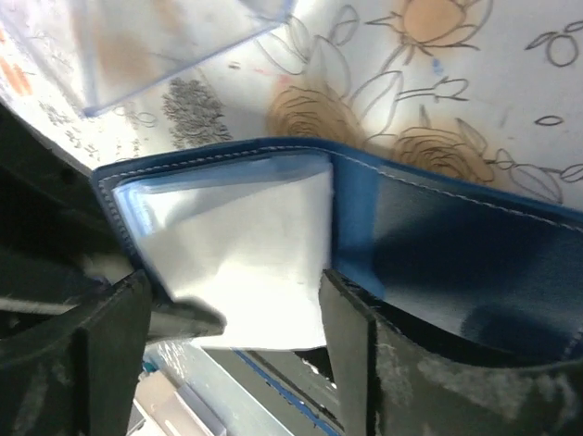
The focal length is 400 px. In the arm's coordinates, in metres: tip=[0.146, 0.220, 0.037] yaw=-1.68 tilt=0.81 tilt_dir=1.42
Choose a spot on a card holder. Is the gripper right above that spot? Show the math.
Card holder: at (500, 264)
Where the gripper would land: (295, 228)
Offset right in the picture ≈ 0.065 m
Offset up in the picture ≈ 0.039 m (as if seen from straight overhead; perspective puts the point's pixel below the landing spot)
Picture right, in the arm's axes = (cos(yaw), sin(yaw)) = (cos(-1.68), sin(-1.68)) = (-0.109, -0.994)
Picture up, in the arm's axes = (-sin(yaw), cos(yaw)) = (0.994, -0.109)
Move = offset right × picture right + offset up × picture up = 0.065 × (-0.109, -0.994) + 0.039 × (0.994, -0.109) = (0.032, -0.069) m
New position = tip + move = (0.146, 0.220) + (0.032, -0.069) = (0.178, 0.151) m
Length of the move = √(0.032² + (-0.069)²) = 0.076 m
Lined up (within 0.02 m)? 0.076 ≥ 0.02, so no
